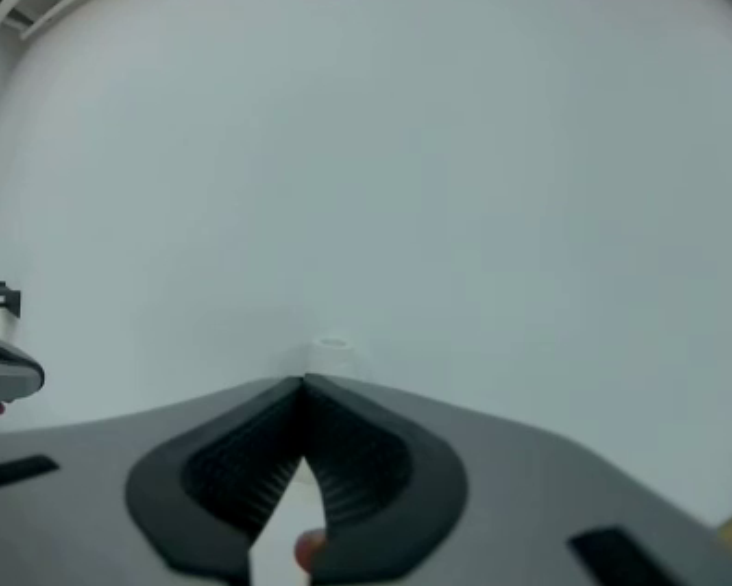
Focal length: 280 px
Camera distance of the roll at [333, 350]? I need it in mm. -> 412 mm
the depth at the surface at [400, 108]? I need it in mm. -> 397 mm
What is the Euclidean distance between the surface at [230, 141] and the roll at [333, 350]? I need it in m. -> 0.411 m
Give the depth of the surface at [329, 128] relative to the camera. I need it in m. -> 0.406 m
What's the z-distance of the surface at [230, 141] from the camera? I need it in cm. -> 41.8 cm
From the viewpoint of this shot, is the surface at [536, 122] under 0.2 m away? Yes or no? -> no
